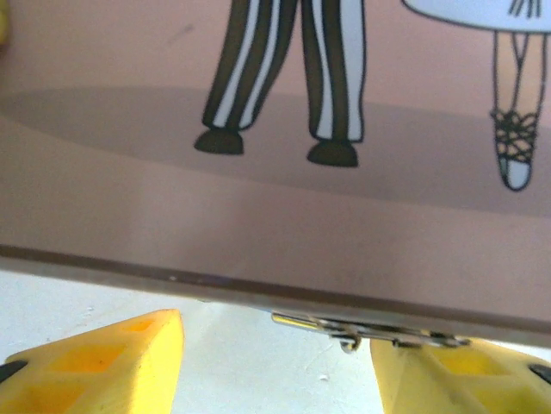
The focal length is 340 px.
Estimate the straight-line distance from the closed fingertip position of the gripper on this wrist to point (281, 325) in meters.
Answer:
0.031

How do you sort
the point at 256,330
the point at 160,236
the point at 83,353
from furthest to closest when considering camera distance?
1. the point at 256,330
2. the point at 83,353
3. the point at 160,236

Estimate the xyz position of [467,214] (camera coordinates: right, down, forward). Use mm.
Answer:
(25, 1, 44)

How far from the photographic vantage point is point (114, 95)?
4.7cm

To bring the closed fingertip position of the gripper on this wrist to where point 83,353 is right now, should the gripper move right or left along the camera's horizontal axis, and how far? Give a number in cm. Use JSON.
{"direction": "left", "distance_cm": 4.2}

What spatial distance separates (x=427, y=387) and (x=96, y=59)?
78 millimetres

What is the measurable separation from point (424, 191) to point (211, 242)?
29 mm

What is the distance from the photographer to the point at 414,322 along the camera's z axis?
0.042m

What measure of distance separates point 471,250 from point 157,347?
0.067 m

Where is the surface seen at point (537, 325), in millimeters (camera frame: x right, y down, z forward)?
(32, 15, 41)

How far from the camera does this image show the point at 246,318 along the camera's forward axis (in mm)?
124

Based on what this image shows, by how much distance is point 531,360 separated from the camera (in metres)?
0.066

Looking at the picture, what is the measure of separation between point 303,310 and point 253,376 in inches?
3.65

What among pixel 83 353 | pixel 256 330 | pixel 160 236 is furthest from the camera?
pixel 256 330

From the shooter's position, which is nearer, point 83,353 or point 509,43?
point 509,43

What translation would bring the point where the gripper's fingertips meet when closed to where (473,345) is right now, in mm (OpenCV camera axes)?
(41, -4, -22)

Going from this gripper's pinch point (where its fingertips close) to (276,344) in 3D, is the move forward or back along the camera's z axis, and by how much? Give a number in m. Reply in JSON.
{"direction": "forward", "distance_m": 0.029}

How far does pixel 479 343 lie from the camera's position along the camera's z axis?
0.234 ft

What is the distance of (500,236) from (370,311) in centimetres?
2.0

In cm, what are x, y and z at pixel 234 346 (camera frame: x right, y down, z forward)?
(-1.4, 5.1, 12.3)

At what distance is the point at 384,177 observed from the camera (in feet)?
0.146

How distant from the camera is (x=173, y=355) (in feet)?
0.284

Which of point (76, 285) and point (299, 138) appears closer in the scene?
point (299, 138)

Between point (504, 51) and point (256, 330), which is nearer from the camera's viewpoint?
point (504, 51)

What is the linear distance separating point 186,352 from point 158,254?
0.306 ft

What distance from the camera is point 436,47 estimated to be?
0.154ft

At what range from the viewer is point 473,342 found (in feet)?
0.236
